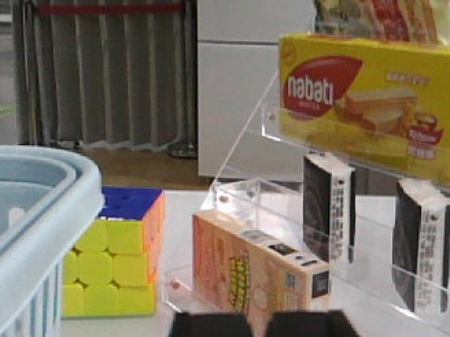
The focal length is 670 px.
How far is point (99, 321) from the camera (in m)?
0.577
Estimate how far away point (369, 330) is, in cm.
55.9
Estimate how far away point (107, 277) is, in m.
0.569
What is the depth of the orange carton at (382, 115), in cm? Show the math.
Physical span ≈ 9.2 cm
Opposite edges: (379, 163), (389, 42)
Span in pixels = √((389 − 379)² + (163 − 42)²) = 121 px
Depth = focal length × physical span / span in pixels = 670 × 9.2 / 121 = 50.9 cm
